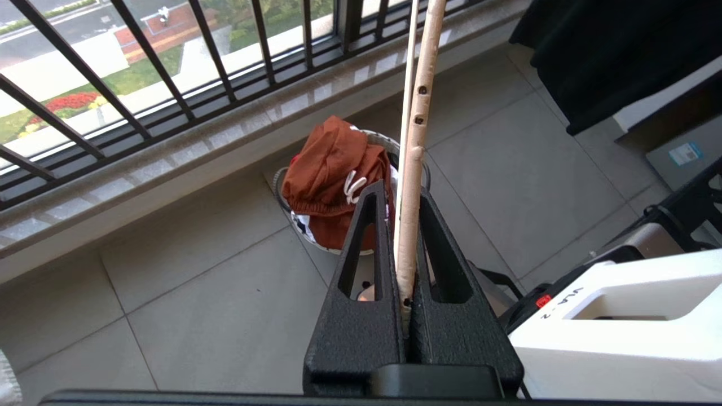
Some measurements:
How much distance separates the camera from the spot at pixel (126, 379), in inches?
about 45 in
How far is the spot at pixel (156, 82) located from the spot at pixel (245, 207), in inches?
about 21 in
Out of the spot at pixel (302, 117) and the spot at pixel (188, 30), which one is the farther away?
the spot at pixel (302, 117)
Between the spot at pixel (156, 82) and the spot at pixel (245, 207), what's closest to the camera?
the spot at pixel (156, 82)
